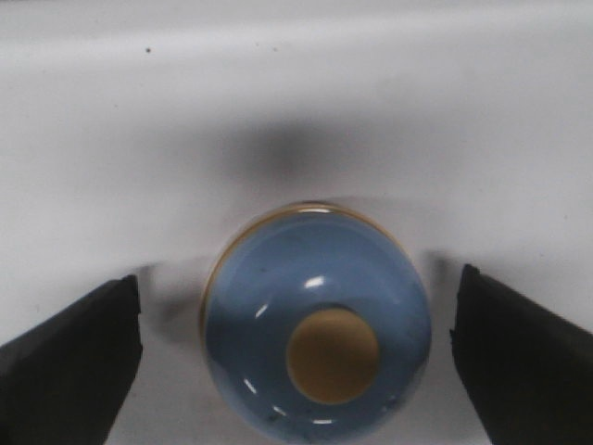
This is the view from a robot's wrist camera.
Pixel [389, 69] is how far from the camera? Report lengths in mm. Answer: 146 millimeters
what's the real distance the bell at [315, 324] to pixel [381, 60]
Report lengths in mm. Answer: 89 millimeters
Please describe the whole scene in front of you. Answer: I see a shiny, round blue object with a gold-coloured rim and a gold-coloured round part on it, resting against a pale grey-white surface. Two dark, blurry gripper fingers reach in from the lower left and lower right, one on either side of it. The pale surface has a few small dark specks and a soft shadow above the object.
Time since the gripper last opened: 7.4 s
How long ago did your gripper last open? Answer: 7.4 seconds ago
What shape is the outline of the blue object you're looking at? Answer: Round, like a circle.
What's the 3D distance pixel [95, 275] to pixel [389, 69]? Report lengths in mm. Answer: 110 millimeters
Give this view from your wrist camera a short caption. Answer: Shiny object between two dark gripper fingers
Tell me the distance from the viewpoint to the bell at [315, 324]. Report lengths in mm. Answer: 99 millimeters
